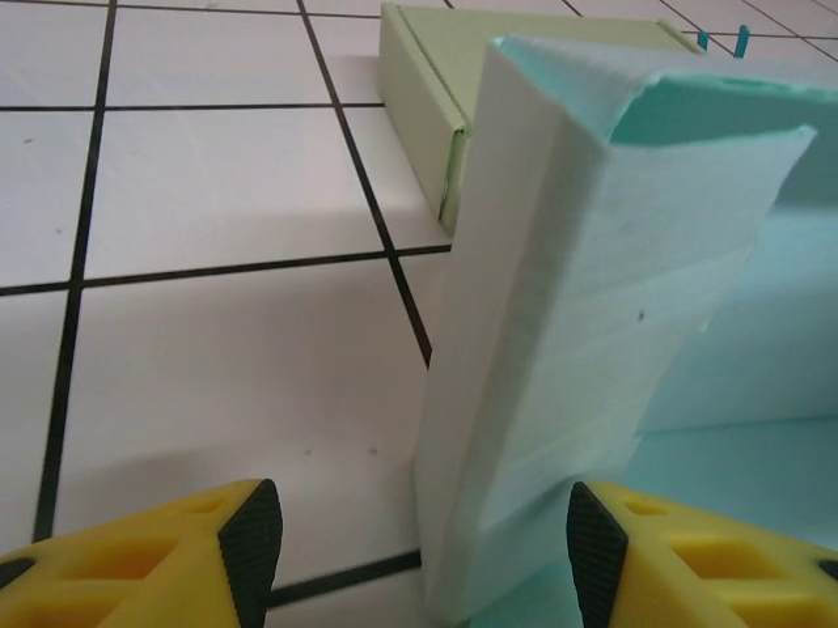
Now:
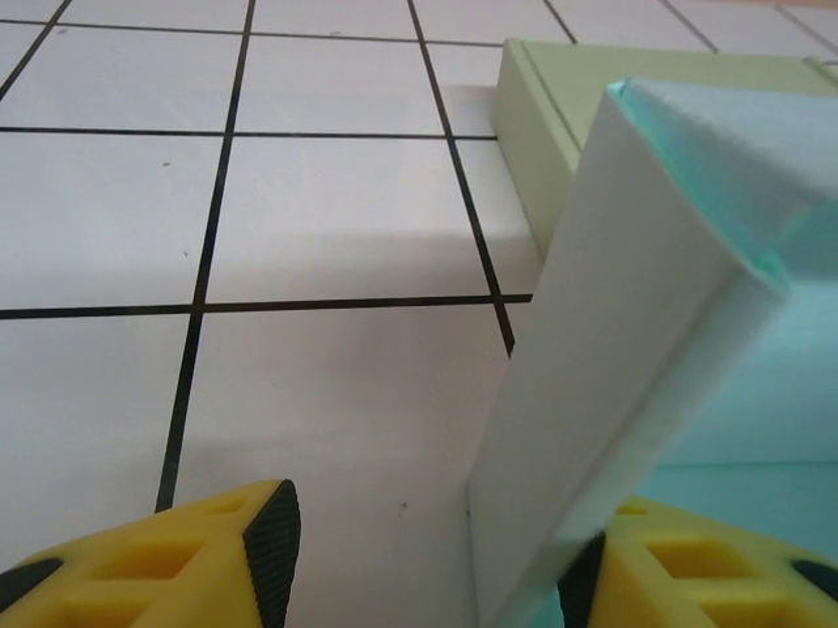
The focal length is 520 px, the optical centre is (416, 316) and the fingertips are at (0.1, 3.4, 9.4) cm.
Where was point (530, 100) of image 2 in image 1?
[408, 60]
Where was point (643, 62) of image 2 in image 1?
[517, 23]
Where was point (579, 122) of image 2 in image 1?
[455, 79]
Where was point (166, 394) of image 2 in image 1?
[45, 383]
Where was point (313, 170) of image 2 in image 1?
[196, 143]
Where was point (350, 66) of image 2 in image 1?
[230, 38]
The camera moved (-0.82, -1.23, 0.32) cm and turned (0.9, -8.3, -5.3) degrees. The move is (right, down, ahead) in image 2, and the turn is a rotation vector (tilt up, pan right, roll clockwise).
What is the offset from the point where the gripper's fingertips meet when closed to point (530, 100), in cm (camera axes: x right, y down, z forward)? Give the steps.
Same point in image 1: (408, 60)
Lens distortion: small
With the camera's turn undone = (408, 60) rotated by (-0.9, 8.3, 5.3) degrees = (507, 71)
Parallax in y = 71 − 100 = -29 px
Pixels from centre = 71 − 316 = -245 px
Depth = (focal length × move down − pixels from centre × move ahead) / parallax = (520 × (-1.23) − (-245) × 0.32) / (-29) = (-639.6 − (-78.4)) / (-29) = -561.2 / (-29) = 19.4 cm
Right of the camera = (x − centre x) × depth / focal length = (530 − 416) × 19.4 / 520 = 4.3 cm
Down from the camera = (y − centre y) × depth / focal length = (100 − 316) × 19.4 / 520 = -8.1 cm
Offset = (right, down, depth) − fingertips = (4.3, -8.1, 19.4) − (0.1, 3.4, 9.4) = (4.2, -11.5, 10.0) cm
Would closing now pinch that exact spot? no
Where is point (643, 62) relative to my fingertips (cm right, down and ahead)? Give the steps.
Same point in image 1: (517, 23)
Lens distortion: small
With the camera's turn undone = (517, 23) rotated by (-0.9, 8.3, 5.3) degrees = (624, 36)
Parallax in y = 36 − 62 = -26 px
Pixels from centre = 36 − 316 = -280 px
Depth = (focal length × move down − pixels from centre × move ahead) / parallax = (520 × (-1.23) − (-280) × 0.32) / (-26) = (-639.6 − (-89.6)) / (-26) = -550 / (-26) = 21.2 cm
Right of the camera ≈ 9.4 cm
Down from the camera ≈ -10.5 cm
Offset = (right, down, depth) − fingertips = (9.4, -10.5, 21.2) − (0.1, 3.4, 9.4) = (9.3, -13.9, 11.8) cm
Would closing now pinch that exact spot? no
